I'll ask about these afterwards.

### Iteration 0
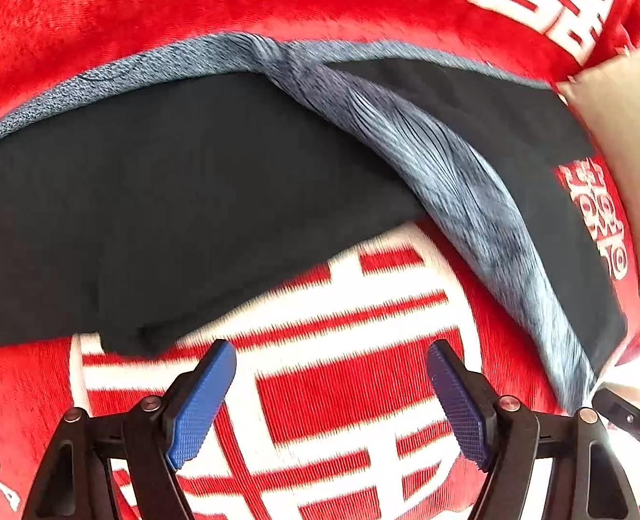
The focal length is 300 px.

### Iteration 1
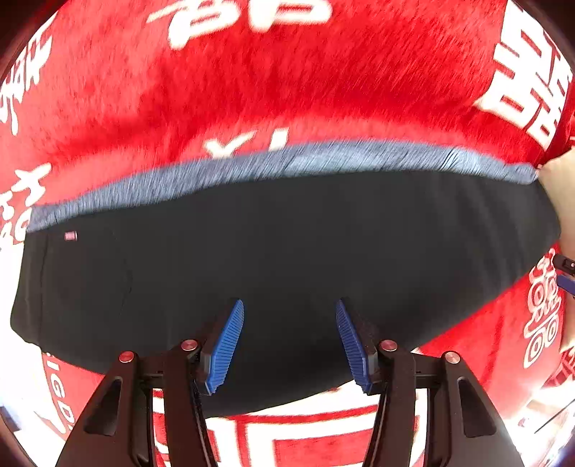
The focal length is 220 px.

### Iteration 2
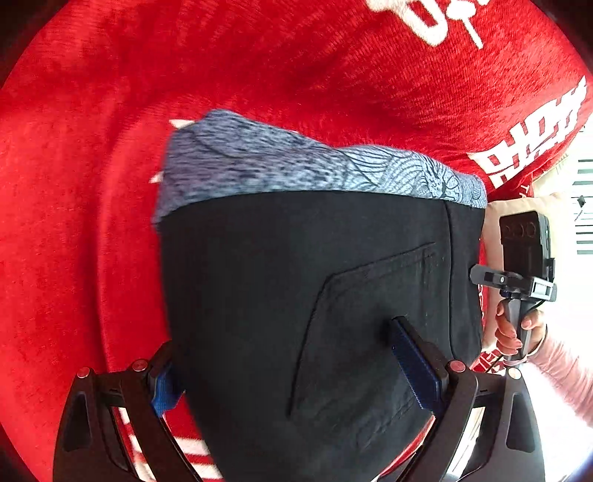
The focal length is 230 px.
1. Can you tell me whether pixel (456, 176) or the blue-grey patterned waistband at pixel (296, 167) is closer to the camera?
The blue-grey patterned waistband at pixel (296, 167)
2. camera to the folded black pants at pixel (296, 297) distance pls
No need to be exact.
About 8 cm
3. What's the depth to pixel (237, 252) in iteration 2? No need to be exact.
About 7 cm
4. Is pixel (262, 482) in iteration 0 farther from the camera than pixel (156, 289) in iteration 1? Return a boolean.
False
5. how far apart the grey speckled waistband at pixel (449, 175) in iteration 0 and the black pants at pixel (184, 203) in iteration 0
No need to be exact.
About 16 cm
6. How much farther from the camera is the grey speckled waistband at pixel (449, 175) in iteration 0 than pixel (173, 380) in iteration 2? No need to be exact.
9 cm
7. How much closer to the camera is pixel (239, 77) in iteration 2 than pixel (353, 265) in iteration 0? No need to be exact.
6 cm
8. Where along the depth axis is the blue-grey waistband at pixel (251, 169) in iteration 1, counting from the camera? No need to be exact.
About 17 cm
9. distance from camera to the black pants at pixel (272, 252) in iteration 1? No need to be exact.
About 16 cm
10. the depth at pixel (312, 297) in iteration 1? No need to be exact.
About 15 cm
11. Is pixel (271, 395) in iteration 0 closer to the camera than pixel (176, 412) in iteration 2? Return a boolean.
False
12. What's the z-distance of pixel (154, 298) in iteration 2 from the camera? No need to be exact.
About 11 cm
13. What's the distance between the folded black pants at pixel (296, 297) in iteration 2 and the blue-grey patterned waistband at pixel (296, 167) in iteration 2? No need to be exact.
About 4 cm
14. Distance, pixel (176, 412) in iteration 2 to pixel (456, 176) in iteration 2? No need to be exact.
About 25 cm
